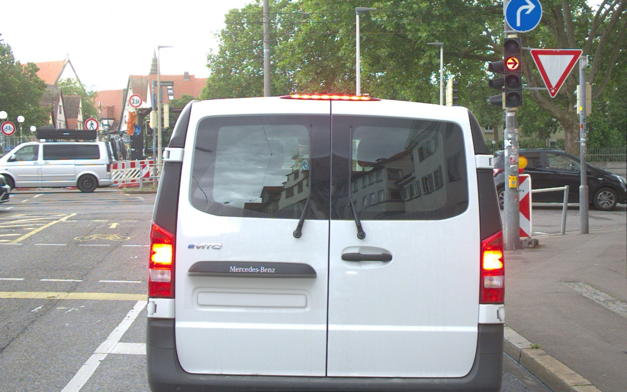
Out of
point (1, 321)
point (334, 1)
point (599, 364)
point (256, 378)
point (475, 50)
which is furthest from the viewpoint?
point (475, 50)

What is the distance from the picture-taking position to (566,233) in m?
22.4

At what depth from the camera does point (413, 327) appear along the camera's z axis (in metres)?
5.50

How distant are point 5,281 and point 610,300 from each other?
696 centimetres

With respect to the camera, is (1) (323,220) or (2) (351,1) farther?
(2) (351,1)

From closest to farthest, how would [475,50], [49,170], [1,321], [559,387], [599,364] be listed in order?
[559,387], [599,364], [1,321], [49,170], [475,50]

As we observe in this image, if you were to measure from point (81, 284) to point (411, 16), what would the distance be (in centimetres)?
3765

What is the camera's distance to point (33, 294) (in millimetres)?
12168

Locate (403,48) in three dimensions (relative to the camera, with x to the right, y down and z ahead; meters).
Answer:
(4.21, -6.55, 51.27)

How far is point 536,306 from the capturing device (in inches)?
440

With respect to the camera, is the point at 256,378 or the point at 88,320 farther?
the point at 88,320

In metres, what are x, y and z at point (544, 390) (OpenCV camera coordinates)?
(1.64, 1.38, 7.84)

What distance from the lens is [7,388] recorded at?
7555 millimetres

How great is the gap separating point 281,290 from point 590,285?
337 inches

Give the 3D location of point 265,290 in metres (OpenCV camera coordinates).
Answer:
(-0.22, 0.48, 5.44)

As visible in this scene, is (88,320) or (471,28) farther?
(471,28)

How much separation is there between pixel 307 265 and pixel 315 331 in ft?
1.06

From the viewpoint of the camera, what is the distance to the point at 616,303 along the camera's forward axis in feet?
39.2

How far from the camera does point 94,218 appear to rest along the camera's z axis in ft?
81.8

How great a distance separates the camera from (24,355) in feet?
28.6

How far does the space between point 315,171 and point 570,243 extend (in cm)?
1454

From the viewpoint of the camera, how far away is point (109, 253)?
16879 millimetres

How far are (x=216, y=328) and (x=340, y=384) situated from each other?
66 cm
